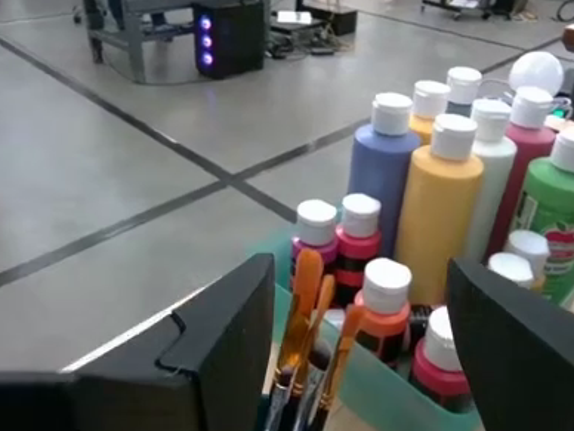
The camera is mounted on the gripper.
Q: how far are the fingertips from the orange-tipped brushes at (299,336) (centimetres)?
8.6cm.
